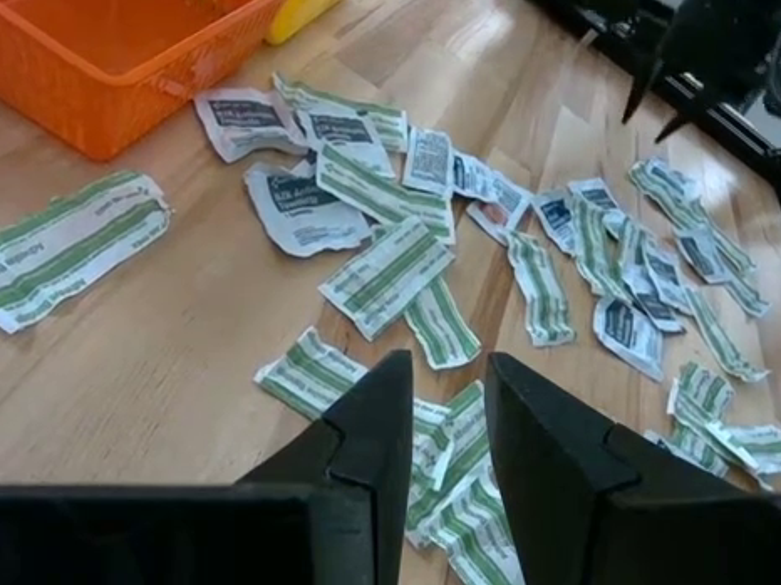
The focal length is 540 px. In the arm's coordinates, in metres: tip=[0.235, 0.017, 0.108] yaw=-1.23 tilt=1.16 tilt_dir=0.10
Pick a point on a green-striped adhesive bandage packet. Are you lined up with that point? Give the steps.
Green-striped adhesive bandage packet: pixel (14, 275)
Spot straight below the gripper: (269, 544)
Error right in the picture ≈ -0.109 m
Error up in the picture ≈ 0.074 m
Picture right, in the arm's axes = (cos(yaw), sin(yaw)) = (cos(-1.23), sin(-1.23)) = (0.334, -0.942)
Picture up, in the arm's axes = (-sin(yaw), cos(yaw)) = (0.942, 0.334)
Move = error right × picture right + error up × picture up = -0.109 × (0.334, -0.942) + 0.074 × (0.942, 0.334) = (0.033, 0.127) m
Goal = tip + move = (0.235, 0.017) + (0.033, 0.127) = (0.268, 0.144) m
Length of the move = √(0.033² + 0.127²) = 0.131 m
Lined up (within 0.02 m)? 0.131 ≥ 0.02, so no
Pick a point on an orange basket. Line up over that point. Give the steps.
Orange basket: pixel (124, 41)
Spot straight below the gripper: (269, 544)
Error right in the picture ≈ -0.123 m
Error up in the picture ≈ 0.224 m
Picture right, in the arm's axes = (cos(yaw), sin(yaw)) = (cos(-1.23), sin(-1.23)) = (0.334, -0.942)
Picture up, in the arm's axes = (-sin(yaw), cos(yaw)) = (0.942, 0.334)
Move = error right × picture right + error up × picture up = -0.123 × (0.334, -0.942) + 0.224 × (0.942, 0.334) = (0.170, 0.191) m
Goal = tip + move = (0.235, 0.017) + (0.170, 0.191) = (0.405, 0.208) m
Length of the move = √(0.170² + 0.191²) = 0.256 m
Already lined up (within 0.02 m)? 0.256 ≥ 0.02, so no
